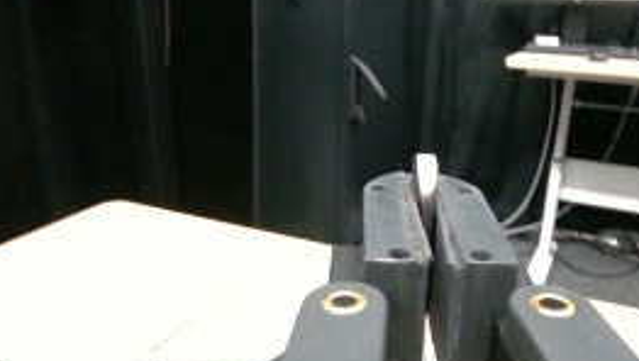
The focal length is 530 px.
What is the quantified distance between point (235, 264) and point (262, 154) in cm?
112.4

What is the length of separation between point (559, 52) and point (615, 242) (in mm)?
855

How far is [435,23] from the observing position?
203.7 centimetres

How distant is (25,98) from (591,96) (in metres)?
1.710

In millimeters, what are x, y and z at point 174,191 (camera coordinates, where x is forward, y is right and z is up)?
(1685, -442, -34)

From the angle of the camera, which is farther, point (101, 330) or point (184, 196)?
point (184, 196)

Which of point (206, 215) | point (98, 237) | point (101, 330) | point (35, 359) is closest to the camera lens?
point (35, 359)

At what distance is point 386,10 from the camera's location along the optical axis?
70.49 inches

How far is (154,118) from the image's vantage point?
1.561 metres

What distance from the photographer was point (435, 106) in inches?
83.92

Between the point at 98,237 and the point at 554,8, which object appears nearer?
the point at 98,237

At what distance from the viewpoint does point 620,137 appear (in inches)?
68.67

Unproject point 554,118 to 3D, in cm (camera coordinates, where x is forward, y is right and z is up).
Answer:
(185.6, 86.0, 22.8)

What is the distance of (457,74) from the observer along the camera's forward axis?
203.0cm

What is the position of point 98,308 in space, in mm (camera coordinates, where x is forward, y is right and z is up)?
(487, -193, -113)

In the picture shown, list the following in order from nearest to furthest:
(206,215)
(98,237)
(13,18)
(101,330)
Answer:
1. (101,330)
2. (98,237)
3. (13,18)
4. (206,215)

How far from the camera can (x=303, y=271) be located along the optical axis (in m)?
0.538

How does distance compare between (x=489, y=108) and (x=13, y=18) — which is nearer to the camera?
(x=13, y=18)

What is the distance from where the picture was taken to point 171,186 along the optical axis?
1667mm

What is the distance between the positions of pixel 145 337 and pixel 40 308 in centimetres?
11.3

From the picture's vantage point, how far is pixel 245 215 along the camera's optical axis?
5.454ft

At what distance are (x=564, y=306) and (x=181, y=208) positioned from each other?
1.720 metres

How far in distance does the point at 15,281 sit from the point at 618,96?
5.898 feet
